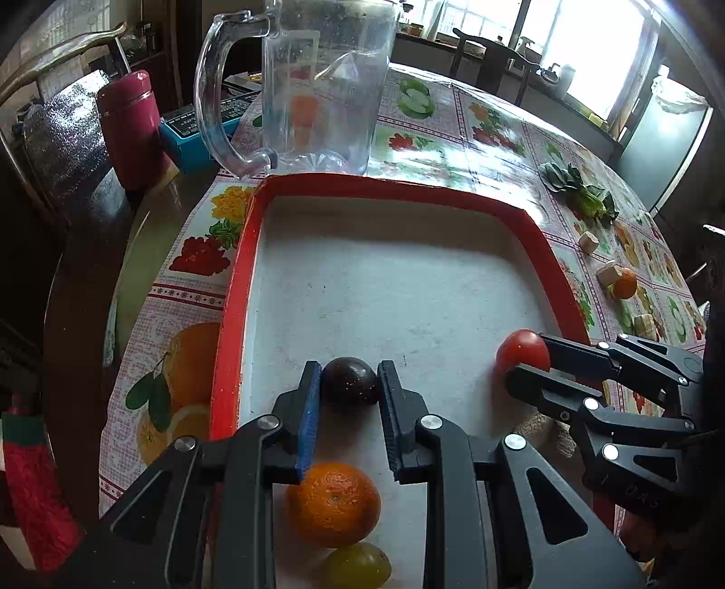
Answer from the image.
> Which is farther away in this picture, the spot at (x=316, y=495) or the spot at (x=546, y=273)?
The spot at (x=546, y=273).
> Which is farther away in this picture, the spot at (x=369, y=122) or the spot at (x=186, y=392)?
The spot at (x=369, y=122).
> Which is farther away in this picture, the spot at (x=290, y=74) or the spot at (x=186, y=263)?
The spot at (x=186, y=263).
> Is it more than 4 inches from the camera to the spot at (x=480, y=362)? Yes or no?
Yes.
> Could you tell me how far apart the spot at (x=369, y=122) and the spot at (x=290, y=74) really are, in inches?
2.8 inches.
